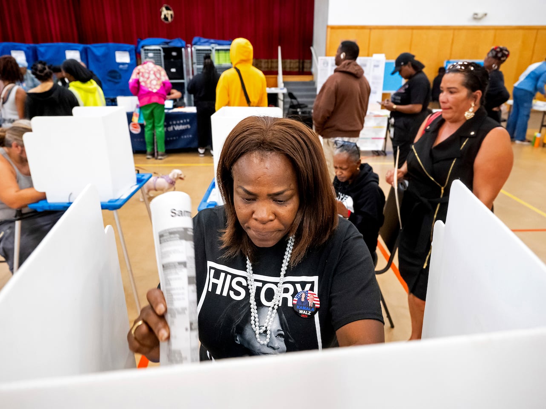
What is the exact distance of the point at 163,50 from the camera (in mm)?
8043

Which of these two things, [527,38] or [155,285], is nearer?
[155,285]

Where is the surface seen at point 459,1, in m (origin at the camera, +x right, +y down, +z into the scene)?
(4.35, -4.75, 8.97)

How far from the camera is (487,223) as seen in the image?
2.25ft

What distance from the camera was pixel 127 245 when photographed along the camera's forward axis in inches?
139

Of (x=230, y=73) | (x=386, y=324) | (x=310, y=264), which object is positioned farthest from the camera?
(x=230, y=73)

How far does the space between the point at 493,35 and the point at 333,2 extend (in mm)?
4030

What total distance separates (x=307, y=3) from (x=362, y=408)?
37.1ft

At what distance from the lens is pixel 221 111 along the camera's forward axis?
2.45 m

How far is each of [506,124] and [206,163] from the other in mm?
6441

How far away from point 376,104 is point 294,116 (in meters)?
6.33

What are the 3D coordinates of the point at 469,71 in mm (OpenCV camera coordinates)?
(922, -627, 1801)

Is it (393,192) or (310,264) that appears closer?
(310,264)

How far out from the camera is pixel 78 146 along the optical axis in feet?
6.77

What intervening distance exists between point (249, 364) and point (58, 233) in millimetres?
496

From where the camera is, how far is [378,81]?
7191mm

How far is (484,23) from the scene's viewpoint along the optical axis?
9199 millimetres

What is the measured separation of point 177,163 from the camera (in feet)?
20.2

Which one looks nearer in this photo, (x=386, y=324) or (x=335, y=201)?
(x=335, y=201)

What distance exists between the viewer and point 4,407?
1.23ft

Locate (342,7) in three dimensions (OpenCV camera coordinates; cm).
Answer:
(159, -453, 879)

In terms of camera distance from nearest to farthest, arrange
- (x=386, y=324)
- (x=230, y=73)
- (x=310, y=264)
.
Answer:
(x=310, y=264) → (x=386, y=324) → (x=230, y=73)

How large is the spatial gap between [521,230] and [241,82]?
321cm
